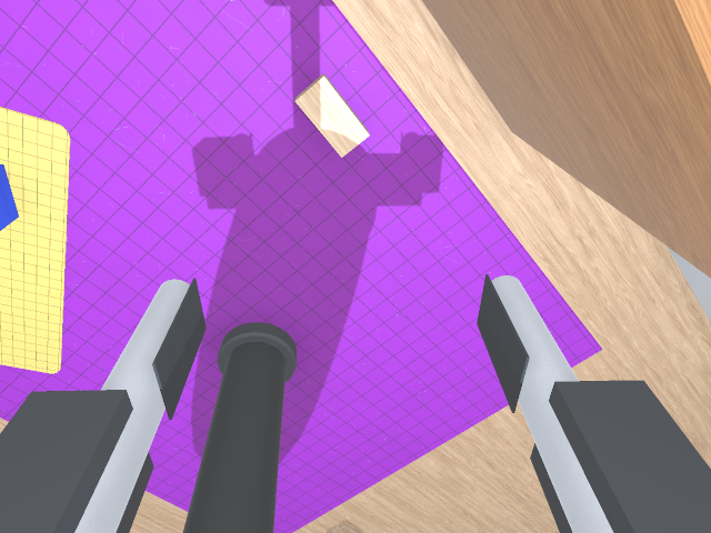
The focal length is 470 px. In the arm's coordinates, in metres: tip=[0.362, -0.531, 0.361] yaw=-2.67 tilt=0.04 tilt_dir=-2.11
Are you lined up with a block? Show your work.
Block: at (332, 116)
Spot straight below the gripper: (328, 121)
Offset right in the image ≈ 0.003 m
Offset up in the image ≈ 0.005 m
Image right, in the arm's axes = (cos(yaw), sin(yaw)) = (cos(-2.67), sin(-2.67)) = (-0.891, -0.454)
Image up, in the arm's axes = (-sin(yaw), cos(yaw)) = (0.454, -0.891)
Move = offset right × image right + offset up × image up = 0.003 × (-0.891, -0.454) + 0.005 × (0.454, -0.891) = (0.000, -0.006) m
Goal = tip + move = (0.362, -0.531) + (0.000, -0.006) = (0.362, -0.537) m
Distance to move = √(0.000² + (-0.006)²) = 0.006 m
Lined up (within 0.02 m)? 0.006 < 0.02, so yes
